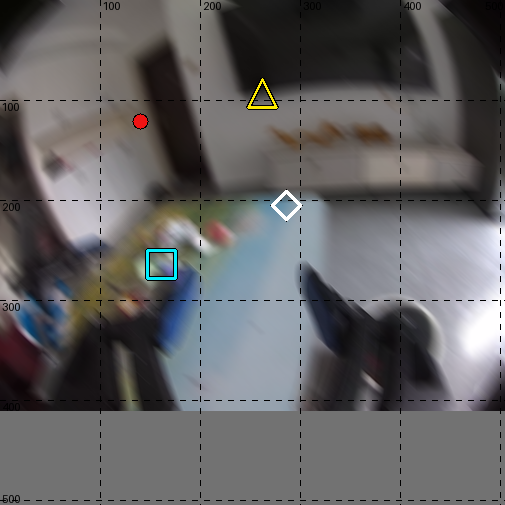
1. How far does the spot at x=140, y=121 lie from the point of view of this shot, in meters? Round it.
2.0 metres.
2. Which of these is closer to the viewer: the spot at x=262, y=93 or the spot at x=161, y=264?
The spot at x=161, y=264.
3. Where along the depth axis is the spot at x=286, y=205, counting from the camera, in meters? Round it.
0.5 metres.
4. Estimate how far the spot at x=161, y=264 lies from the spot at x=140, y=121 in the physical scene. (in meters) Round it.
2.5 metres.
